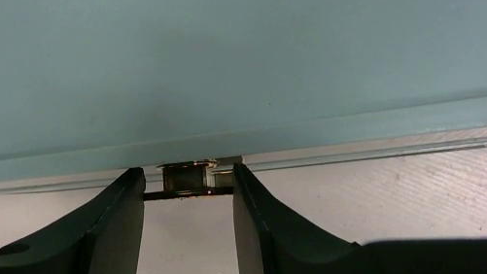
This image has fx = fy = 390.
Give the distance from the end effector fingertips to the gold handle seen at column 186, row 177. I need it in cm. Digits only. 0.2
